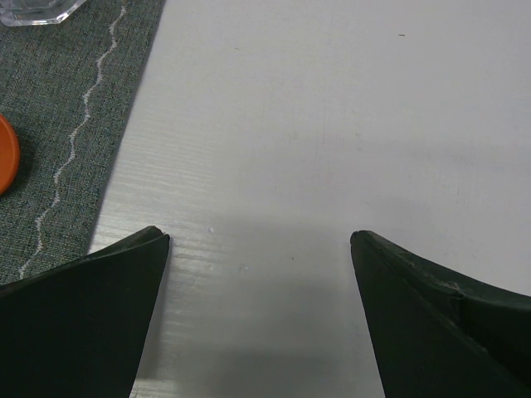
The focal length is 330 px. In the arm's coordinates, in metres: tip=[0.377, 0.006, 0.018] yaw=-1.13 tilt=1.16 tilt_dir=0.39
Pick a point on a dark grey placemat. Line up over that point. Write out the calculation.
Dark grey placemat: pixel (70, 74)
Where the gripper would land: (255, 240)
Gap right in the picture ≈ -0.099 m
Gap up in the picture ≈ 0.084 m
Picture right, in the arm's axes = (cos(yaw), sin(yaw)) = (cos(-1.13), sin(-1.13)) = (0.427, -0.904)
Picture up, in the arm's axes = (-sin(yaw), cos(yaw)) = (0.904, 0.427)
Move = gap right × picture right + gap up × picture up = -0.099 × (0.427, -0.904) + 0.084 × (0.904, 0.427) = (0.034, 0.125) m
Target = tip + move = (0.377, 0.006) + (0.034, 0.125) = (0.411, 0.131) m
Distance to move = √(0.034² + 0.125²) = 0.130 m
Lined up before the move (within 0.02 m)? 0.130 ≥ 0.02, so no
